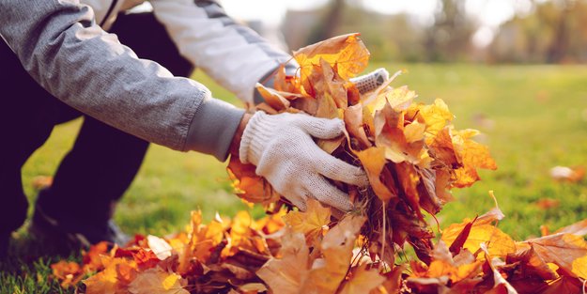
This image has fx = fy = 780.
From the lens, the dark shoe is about 162.7 cm away.
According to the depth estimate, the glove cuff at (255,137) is 121.2 cm from the camera.
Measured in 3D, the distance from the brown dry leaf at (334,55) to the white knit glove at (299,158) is 19.8 cm.
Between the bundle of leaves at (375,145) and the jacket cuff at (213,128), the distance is 26.0 cm.
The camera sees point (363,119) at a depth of 118.4 cm.
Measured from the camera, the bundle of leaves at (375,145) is 115.8 cm away.
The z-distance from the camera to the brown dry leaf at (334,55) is 126.2 cm.
